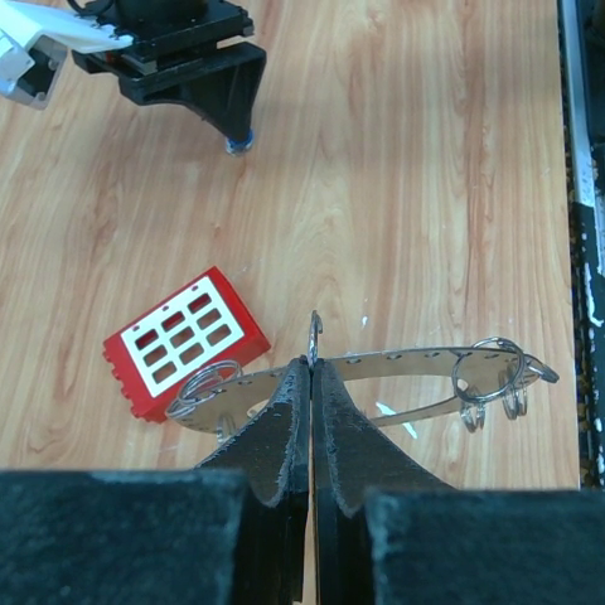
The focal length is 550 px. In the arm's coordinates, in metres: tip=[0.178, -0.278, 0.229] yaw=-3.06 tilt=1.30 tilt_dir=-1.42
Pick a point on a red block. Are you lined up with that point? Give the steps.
Red block: at (198, 330)
Where the gripper would land, going straight down: (391, 465)
Error right in the image ≈ -0.121 m
Error up in the image ≈ 0.085 m
Image right, in the arm's axes = (cos(yaw), sin(yaw)) = (cos(-3.06), sin(-3.06)) = (-0.997, -0.082)
Image up, in the arm's axes = (-sin(yaw), cos(yaw)) = (0.082, -0.997)
Move = error right × image right + error up × image up = -0.121 × (-0.997, -0.082) + 0.085 × (0.082, -0.997) = (0.128, -0.075) m
New position = tip + move = (0.178, -0.278) + (0.128, -0.075) = (0.306, -0.353) m
Distance to move = √(0.128² + (-0.075)²) = 0.148 m
Lined up (within 0.02 m)? 0.148 ≥ 0.02, so no
